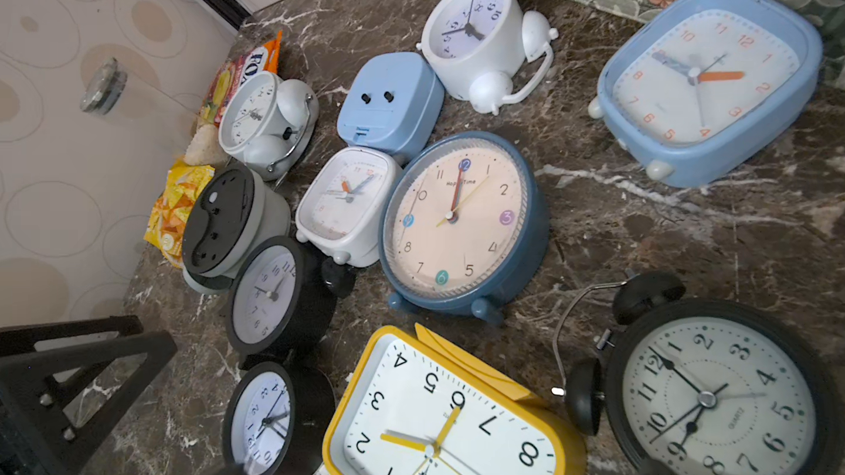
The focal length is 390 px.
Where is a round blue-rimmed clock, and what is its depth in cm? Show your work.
Position in the image: (465, 222)
Endpoints: (451, 313), (480, 132)
Span in the image = √((480 - 451)² + (313 - 132)²) = 183 px
Physical span ≈ 12.2 cm
Distance from the camera = focal length · physical span / span in the image = 390 · 12.2 / 183 = 26.0 cm
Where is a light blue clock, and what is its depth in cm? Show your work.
Position in the image: (708, 82)
Endpoints: (653, 20), (769, 141)
Span in the image = √((769 - 653)² + (141 - 20)²) = 168 px
Physical span ≈ 9.4 cm
Distance from the camera = focal length · physical span / span in the image = 390 · 9.4 / 168 = 21.8 cm
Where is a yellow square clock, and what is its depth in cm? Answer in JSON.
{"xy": [453, 456], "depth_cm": 22.7}
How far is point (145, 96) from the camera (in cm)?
47.6
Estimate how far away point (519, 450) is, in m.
0.21
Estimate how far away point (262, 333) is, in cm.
33.8
